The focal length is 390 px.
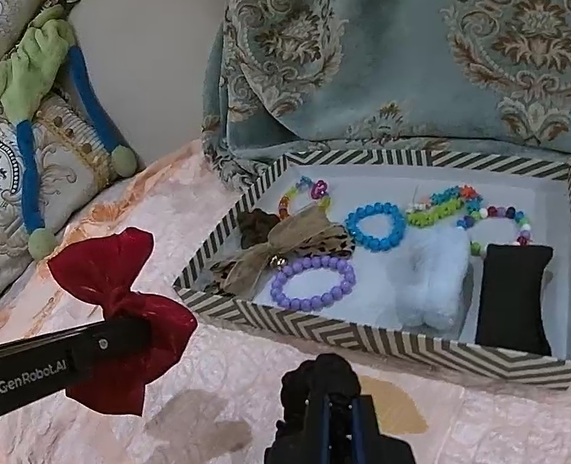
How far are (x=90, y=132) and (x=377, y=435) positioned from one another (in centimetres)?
94.1

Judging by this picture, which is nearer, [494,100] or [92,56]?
[494,100]

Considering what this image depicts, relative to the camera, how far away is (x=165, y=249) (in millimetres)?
473

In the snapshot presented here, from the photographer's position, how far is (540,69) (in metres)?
0.319

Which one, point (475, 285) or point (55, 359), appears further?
point (475, 285)

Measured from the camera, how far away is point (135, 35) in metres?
0.670

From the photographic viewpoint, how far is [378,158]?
0.416 meters

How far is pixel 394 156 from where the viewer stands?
40.4cm

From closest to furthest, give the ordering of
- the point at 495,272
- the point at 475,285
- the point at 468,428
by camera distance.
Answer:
1. the point at 468,428
2. the point at 495,272
3. the point at 475,285

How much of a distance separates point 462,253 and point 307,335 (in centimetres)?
12.7

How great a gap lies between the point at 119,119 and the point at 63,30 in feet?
0.992

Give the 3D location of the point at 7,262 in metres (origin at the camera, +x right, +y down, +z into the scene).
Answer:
(-0.554, 0.030, 0.631)

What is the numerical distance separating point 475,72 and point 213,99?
1.195 feet

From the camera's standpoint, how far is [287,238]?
0.349 metres

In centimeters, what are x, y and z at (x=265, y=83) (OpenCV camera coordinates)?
(-2.9, -19.6, 48.7)

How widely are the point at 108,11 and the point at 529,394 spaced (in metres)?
0.928

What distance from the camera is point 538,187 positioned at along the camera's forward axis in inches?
12.75

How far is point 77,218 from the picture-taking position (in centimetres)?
75.4

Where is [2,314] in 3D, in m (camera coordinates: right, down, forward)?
(-0.497, 0.111, 0.536)

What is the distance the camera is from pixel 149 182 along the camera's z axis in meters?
0.677

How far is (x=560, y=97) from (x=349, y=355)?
0.337 m

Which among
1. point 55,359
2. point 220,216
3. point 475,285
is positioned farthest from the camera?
point 220,216

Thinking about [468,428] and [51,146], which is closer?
[468,428]
